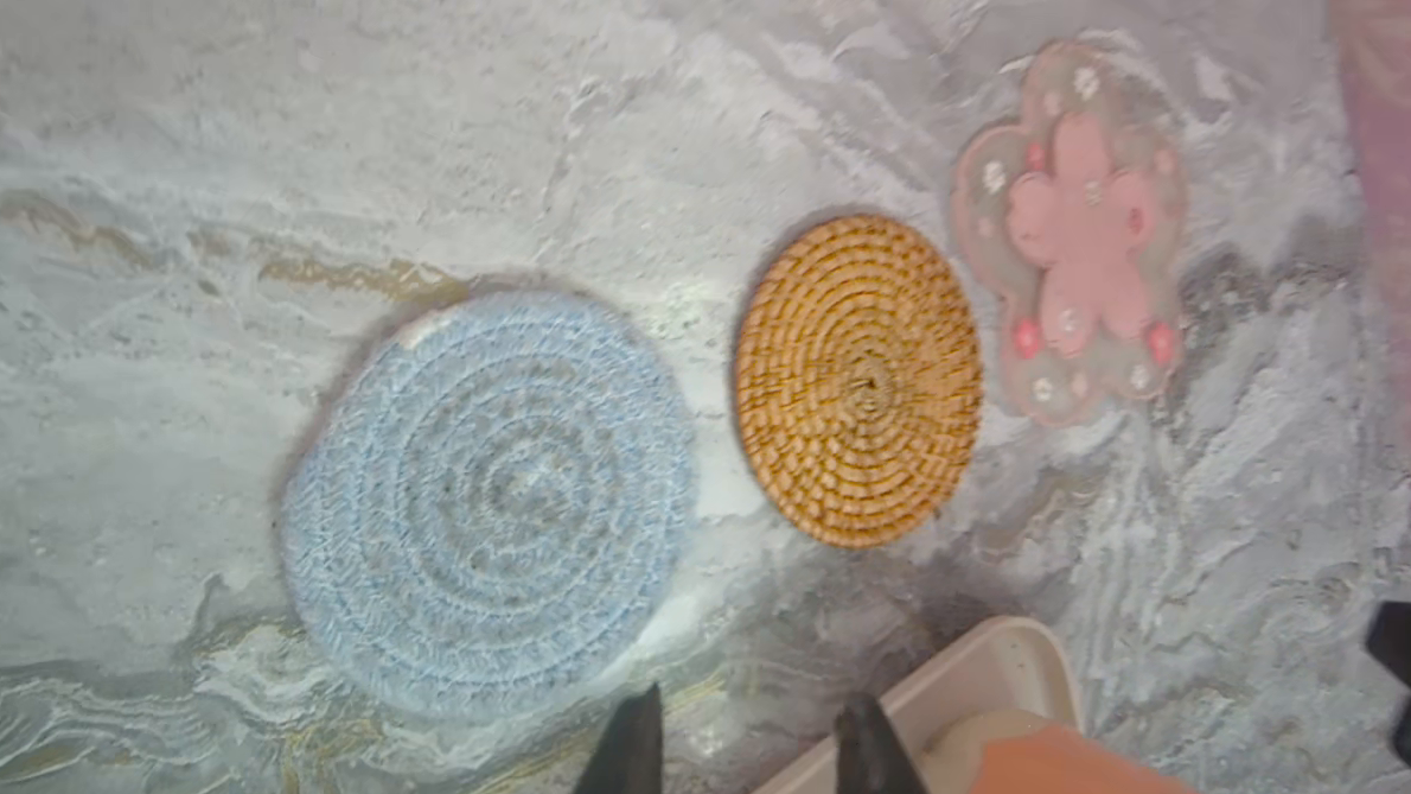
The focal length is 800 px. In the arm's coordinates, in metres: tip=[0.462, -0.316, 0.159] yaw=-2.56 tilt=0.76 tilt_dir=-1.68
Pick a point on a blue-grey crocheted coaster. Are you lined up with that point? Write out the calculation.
Blue-grey crocheted coaster: at (495, 482)
Where the gripper would land if it went straight down: (471, 529)
Offset right in the picture ≈ 0.006 m
Offset up in the picture ≈ 0.011 m
Picture right, in the arm's axes = (cos(yaw), sin(yaw)) = (cos(-2.56), sin(-2.56)) = (-0.836, -0.549)
Picture up, in the arm's axes = (-sin(yaw), cos(yaw)) = (0.549, -0.836)
Move = offset right × picture right + offset up × picture up = 0.006 × (-0.836, -0.549) + 0.011 × (0.549, -0.836) = (0.001, -0.012) m
New position = tip + move = (0.462, -0.316) + (0.001, -0.012) = (0.463, -0.328) m
Length of the move = √(0.001² + (-0.012)²) = 0.012 m
Lined up (within 0.02 m)? 0.012 < 0.02, so yes
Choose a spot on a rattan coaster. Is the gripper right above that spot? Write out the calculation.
Rattan coaster: at (859, 354)
Where the gripper would land if it went straight down: (471, 529)
Offset right in the picture ≈ 0.128 m
Offset up in the picture ≈ 0.044 m
Picture right, in the arm's axes = (cos(yaw), sin(yaw)) = (cos(-2.56), sin(-2.56)) = (-0.836, -0.549)
Picture up, in the arm's axes = (-sin(yaw), cos(yaw)) = (0.549, -0.836)
Move = offset right × picture right + offset up × picture up = 0.128 × (-0.836, -0.549) + 0.044 × (0.549, -0.836) = (-0.083, -0.107) m
New position = tip + move = (0.462, -0.316) + (-0.083, -0.107) = (0.379, -0.423) m
Length of the move = √((-0.083)² + (-0.107)²) = 0.135 m
Lined up (within 0.02 m)? 0.135 ≥ 0.02, so no
